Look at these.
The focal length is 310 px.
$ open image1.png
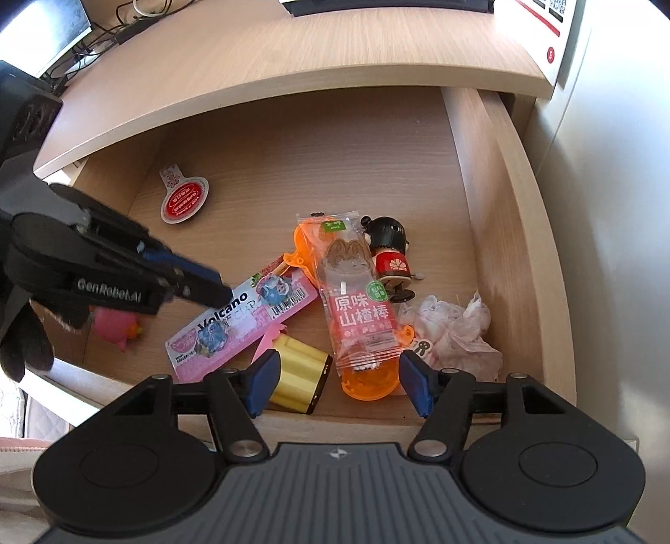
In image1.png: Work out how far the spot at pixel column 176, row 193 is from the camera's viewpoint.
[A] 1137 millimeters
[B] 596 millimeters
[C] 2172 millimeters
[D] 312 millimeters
[D] 312 millimeters
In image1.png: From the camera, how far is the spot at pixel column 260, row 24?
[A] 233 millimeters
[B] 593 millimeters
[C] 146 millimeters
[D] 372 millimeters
[A] 233 millimeters
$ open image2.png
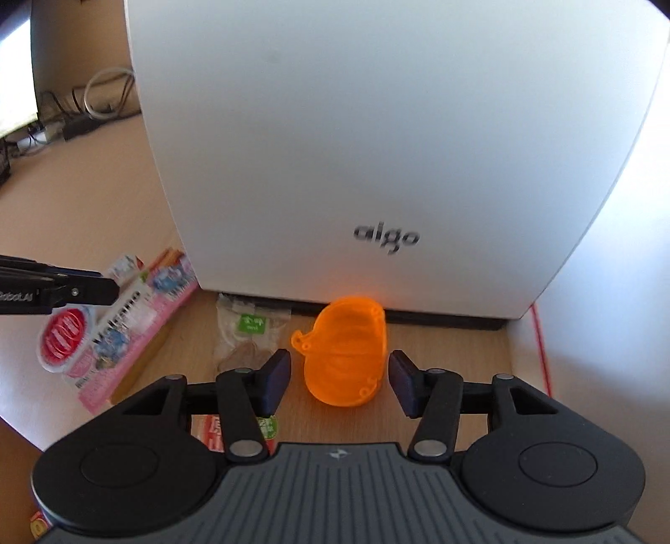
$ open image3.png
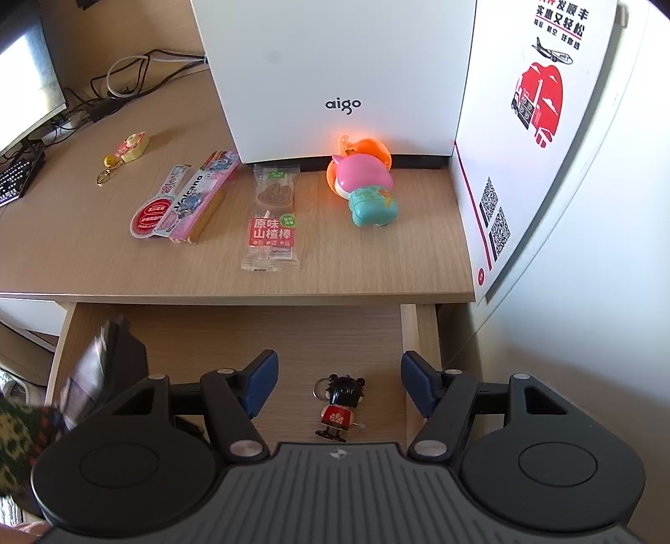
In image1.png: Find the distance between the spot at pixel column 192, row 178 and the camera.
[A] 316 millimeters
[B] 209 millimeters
[A] 316 millimeters
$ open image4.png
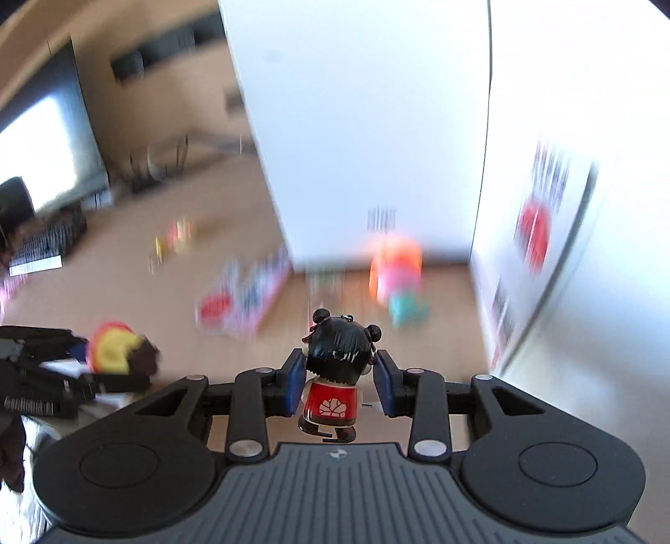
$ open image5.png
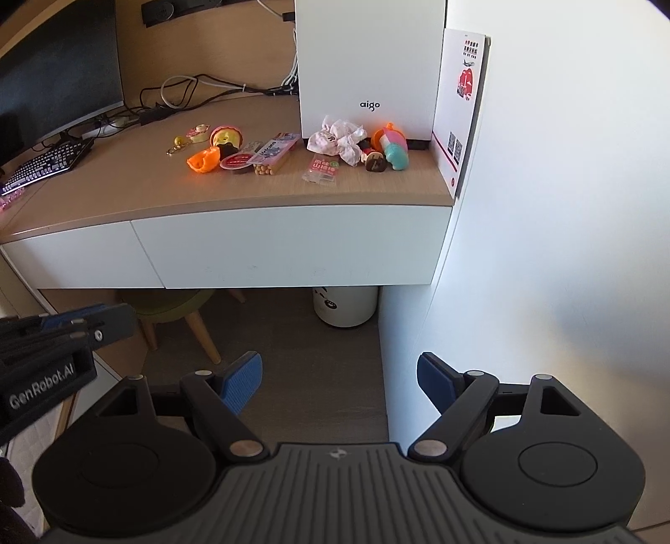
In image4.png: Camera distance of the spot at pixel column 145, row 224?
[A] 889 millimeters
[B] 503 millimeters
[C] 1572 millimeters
[B] 503 millimeters
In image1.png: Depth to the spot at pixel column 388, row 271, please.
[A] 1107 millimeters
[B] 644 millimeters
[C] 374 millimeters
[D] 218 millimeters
[D] 218 millimeters
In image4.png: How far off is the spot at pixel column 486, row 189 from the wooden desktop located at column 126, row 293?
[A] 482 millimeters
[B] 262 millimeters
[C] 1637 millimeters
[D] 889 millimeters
[A] 482 millimeters
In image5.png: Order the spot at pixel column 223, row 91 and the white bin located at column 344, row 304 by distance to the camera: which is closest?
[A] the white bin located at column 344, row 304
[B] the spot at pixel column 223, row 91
[B] the spot at pixel column 223, row 91
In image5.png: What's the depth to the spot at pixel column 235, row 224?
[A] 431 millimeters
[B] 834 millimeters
[A] 431 millimeters
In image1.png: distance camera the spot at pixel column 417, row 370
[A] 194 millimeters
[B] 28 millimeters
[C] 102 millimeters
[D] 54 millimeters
[C] 102 millimeters
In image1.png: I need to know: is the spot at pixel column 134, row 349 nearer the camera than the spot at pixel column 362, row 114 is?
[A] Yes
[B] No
[A] Yes
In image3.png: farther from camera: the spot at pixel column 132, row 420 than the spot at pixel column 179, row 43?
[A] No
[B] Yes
[A] No
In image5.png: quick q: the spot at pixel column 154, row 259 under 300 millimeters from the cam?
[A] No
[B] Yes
[A] No
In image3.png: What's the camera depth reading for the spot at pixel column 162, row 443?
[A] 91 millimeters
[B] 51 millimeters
[B] 51 millimeters
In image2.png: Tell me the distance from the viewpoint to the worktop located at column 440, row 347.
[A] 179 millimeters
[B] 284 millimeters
[A] 179 millimeters
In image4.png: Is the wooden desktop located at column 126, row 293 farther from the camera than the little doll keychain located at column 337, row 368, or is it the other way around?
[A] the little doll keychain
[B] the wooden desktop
[B] the wooden desktop
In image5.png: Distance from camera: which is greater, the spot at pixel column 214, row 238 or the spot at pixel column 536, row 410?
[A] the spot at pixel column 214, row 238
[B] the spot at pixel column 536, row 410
[A] the spot at pixel column 214, row 238
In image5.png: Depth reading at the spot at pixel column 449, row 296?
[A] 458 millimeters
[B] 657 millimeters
[A] 458 millimeters
